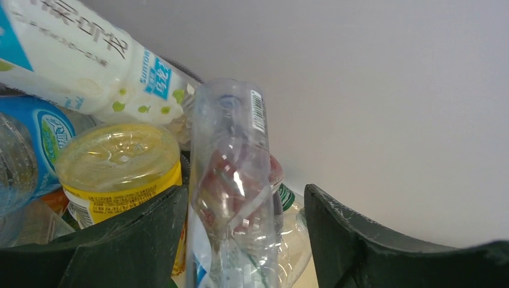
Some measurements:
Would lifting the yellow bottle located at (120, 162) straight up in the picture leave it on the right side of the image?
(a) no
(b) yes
(a) no
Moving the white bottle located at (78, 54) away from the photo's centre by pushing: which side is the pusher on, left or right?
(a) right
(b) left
(a) right
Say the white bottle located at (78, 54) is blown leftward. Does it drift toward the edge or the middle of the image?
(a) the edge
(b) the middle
(a) the edge
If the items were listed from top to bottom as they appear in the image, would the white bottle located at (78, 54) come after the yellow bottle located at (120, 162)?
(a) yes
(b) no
(b) no
